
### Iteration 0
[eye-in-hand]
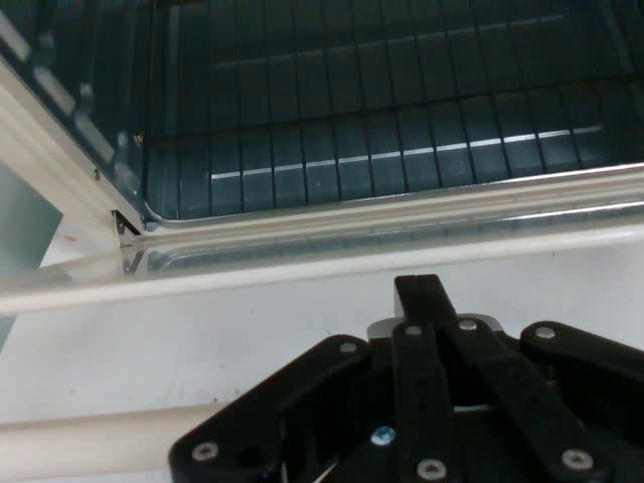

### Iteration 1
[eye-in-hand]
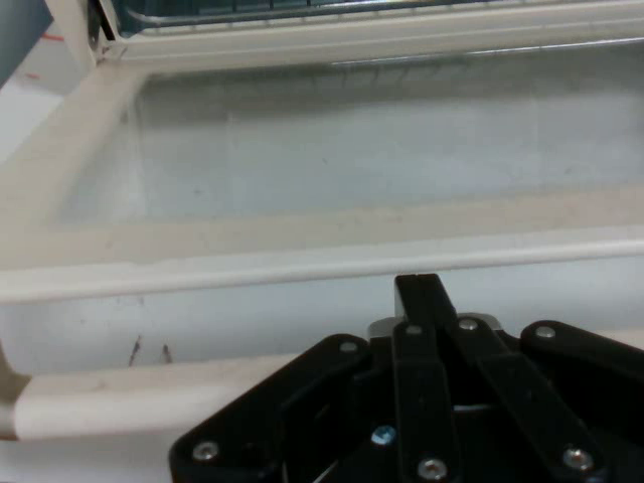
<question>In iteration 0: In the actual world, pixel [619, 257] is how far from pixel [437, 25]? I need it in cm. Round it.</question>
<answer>roughly 22 centimetres</answer>
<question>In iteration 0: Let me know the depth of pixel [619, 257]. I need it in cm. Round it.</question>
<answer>roughly 40 centimetres</answer>
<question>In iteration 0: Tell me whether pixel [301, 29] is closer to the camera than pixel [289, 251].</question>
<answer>no</answer>
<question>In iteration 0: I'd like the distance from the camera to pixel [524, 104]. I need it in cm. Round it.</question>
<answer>roughly 44 centimetres</answer>
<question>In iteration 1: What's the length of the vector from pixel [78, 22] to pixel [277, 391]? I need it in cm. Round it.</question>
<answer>roughly 32 centimetres</answer>
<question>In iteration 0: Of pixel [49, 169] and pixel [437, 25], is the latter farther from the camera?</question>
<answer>yes</answer>
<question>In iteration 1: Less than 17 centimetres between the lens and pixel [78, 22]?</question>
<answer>no</answer>
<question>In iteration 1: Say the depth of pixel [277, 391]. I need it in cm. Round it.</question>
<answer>roughly 12 centimetres</answer>
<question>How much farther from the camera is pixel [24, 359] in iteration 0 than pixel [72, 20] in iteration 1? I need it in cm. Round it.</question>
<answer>6 centimetres</answer>
